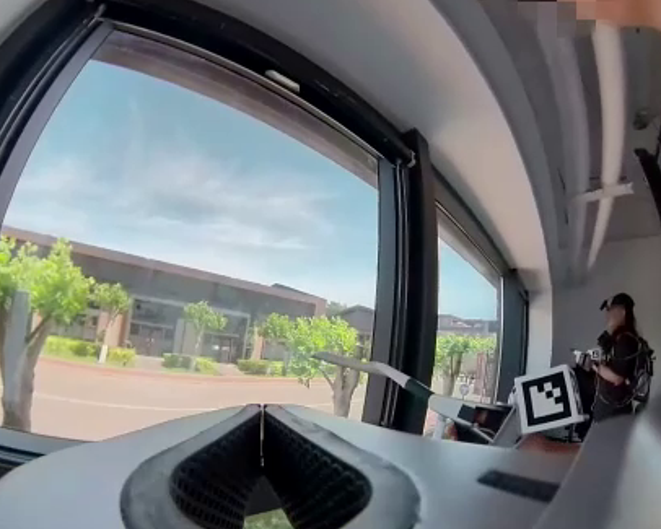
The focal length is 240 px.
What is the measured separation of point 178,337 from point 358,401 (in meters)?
0.47

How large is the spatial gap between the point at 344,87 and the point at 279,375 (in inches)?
28.51

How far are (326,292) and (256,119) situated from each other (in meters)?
0.42

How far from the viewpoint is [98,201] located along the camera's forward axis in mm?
266

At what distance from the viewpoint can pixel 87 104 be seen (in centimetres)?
25.4

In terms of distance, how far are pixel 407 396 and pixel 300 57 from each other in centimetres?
83.0

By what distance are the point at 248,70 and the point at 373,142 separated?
350 mm

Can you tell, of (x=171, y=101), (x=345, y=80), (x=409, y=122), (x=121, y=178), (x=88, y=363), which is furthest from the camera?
(x=409, y=122)

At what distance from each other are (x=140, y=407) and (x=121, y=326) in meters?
0.14

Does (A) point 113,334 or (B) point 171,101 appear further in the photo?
(B) point 171,101

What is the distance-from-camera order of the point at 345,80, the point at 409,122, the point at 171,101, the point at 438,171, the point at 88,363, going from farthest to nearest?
the point at 438,171
the point at 409,122
the point at 345,80
the point at 171,101
the point at 88,363

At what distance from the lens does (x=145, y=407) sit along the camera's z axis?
0.885 feet

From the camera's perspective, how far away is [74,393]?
19.9cm

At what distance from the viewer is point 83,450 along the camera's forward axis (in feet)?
0.12

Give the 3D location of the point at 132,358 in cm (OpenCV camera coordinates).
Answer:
(-29.0, 14.2, 27.3)

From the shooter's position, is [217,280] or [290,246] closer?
[217,280]

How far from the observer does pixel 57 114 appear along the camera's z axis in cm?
21.6

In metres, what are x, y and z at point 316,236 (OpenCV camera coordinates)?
(-0.030, -0.063, 0.559)

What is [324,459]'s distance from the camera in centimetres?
6.6

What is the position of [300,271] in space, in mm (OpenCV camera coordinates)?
(-62, 13, 516)

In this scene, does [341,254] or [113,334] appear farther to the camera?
[341,254]

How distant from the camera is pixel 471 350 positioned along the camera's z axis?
1.28m

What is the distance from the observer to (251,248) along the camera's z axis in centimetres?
44.5
